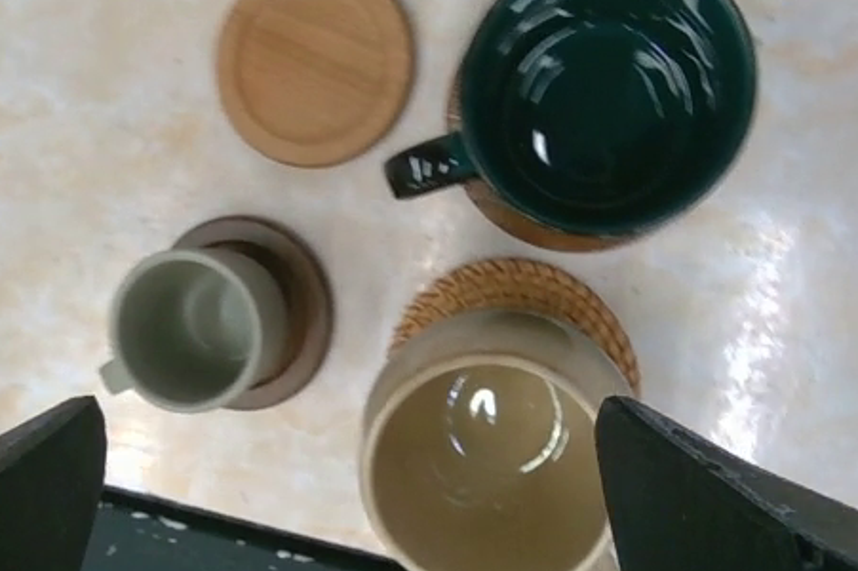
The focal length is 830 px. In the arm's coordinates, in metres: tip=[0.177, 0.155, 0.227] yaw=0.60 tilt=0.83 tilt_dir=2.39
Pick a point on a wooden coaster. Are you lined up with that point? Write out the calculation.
Wooden coaster: at (318, 54)
Going straight down, the gripper lands at: (451, 333)
Offset right in the image ≈ -0.069 m
Offset up in the image ≈ 0.113 m
Image right, in the arm's axes = (cos(yaw), sin(yaw)) = (cos(0.60), sin(0.60)) = (0.825, 0.565)
Image up, in the arm's axes = (-sin(yaw), cos(yaw)) = (-0.565, 0.825)
Move = offset right · image right + offset up · image up = -0.069 · (0.825, 0.565) + 0.113 · (-0.565, 0.825) = (-0.121, 0.054) m
New position = tip + move = (0.177, 0.155) + (-0.121, 0.054) = (0.056, 0.209) m
Length of the move = √((-0.121)² + 0.054²) = 0.133 m
Lined up (within 0.02 m)? 0.133 ≥ 0.02, so no
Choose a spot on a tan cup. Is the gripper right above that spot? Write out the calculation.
Tan cup: at (480, 472)
Going straight down, the gripper lands at: (451, 333)
Offset right in the image ≈ 0.005 m
Offset up in the image ≈ -0.062 m
Image right, in the arm's axes = (cos(yaw), sin(yaw)) = (cos(0.60), sin(0.60)) = (0.825, 0.565)
Image up, in the arm's axes = (-sin(yaw), cos(yaw)) = (-0.565, 0.825)
Move = offset right · image right + offset up · image up = 0.005 · (0.825, 0.565) + (-0.062) · (-0.565, 0.825) = (0.039, -0.048) m
New position = tip + move = (0.177, 0.155) + (0.039, -0.048) = (0.216, 0.107) m
Length of the move = √(0.039² + (-0.048)²) = 0.062 m
Lined up (within 0.02 m)? 0.062 ≥ 0.02, so no
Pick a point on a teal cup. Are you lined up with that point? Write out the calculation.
Teal cup: at (609, 67)
Going straight down, the gripper lands at: (451, 333)
Offset right in the image ≈ 0.053 m
Offset up in the image ≈ 0.100 m
Image right, in the arm's axes = (cos(yaw), sin(yaw)) = (cos(0.60), sin(0.60)) = (0.825, 0.565)
Image up, in the arm's axes = (-sin(yaw), cos(yaw)) = (-0.565, 0.825)
Move = offset right · image right + offset up · image up = 0.053 · (0.825, 0.565) + 0.100 · (-0.565, 0.825) = (-0.013, 0.112) m
New position = tip + move = (0.177, 0.155) + (-0.013, 0.112) = (0.164, 0.267) m
Length of the move = √((-0.013)² + 0.112²) = 0.113 m
Lined up (within 0.02 m)? 0.113 ≥ 0.02, so no
